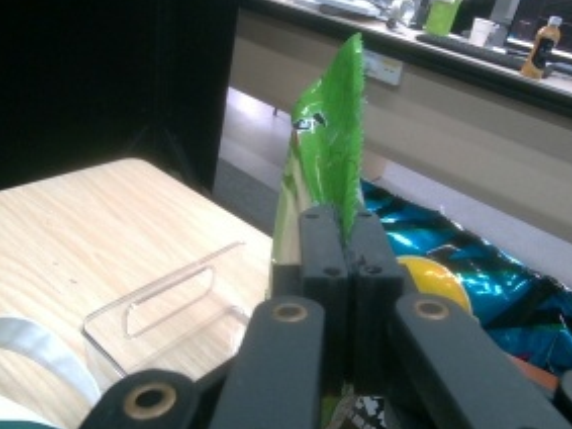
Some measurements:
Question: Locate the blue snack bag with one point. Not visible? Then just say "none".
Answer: (x=492, y=276)

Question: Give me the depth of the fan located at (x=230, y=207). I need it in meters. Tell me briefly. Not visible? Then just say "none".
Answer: none

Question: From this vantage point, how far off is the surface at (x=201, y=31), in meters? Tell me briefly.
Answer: The surface at (x=201, y=31) sits about 1.297 m away.

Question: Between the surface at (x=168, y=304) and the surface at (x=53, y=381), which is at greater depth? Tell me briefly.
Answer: The surface at (x=168, y=304) sits farther back.

